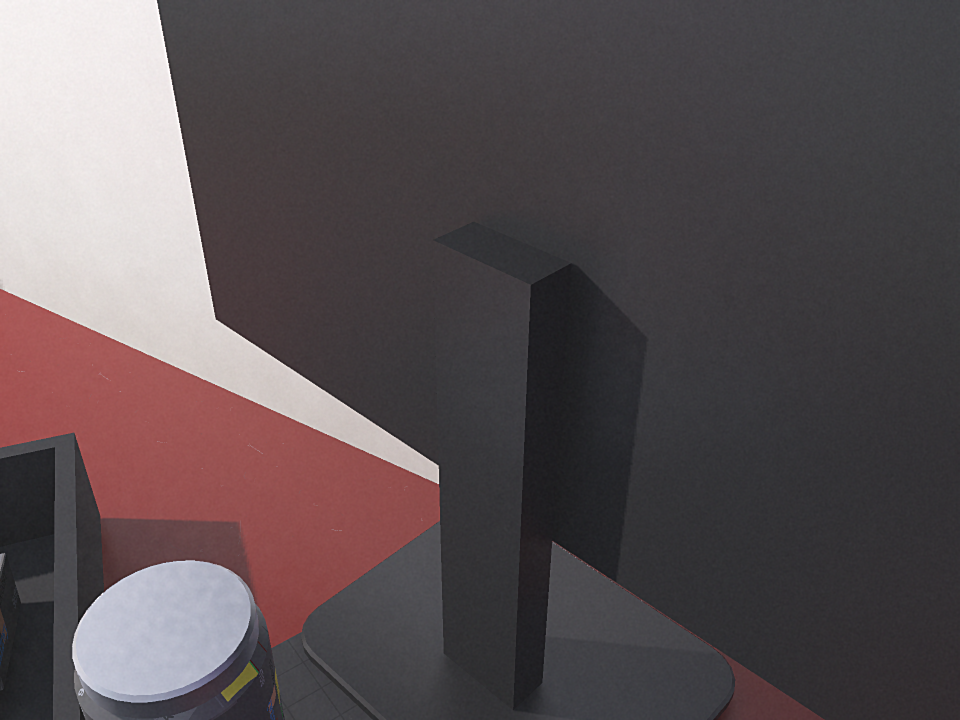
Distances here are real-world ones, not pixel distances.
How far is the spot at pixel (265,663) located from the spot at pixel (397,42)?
28.3 cm.
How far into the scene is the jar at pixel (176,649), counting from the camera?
39.6 cm.
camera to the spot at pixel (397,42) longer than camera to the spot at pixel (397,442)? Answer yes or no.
No.
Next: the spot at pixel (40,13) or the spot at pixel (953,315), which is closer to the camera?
The spot at pixel (953,315).
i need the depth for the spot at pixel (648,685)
52.0 cm.
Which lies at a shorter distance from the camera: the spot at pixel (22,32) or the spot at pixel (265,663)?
The spot at pixel (265,663).
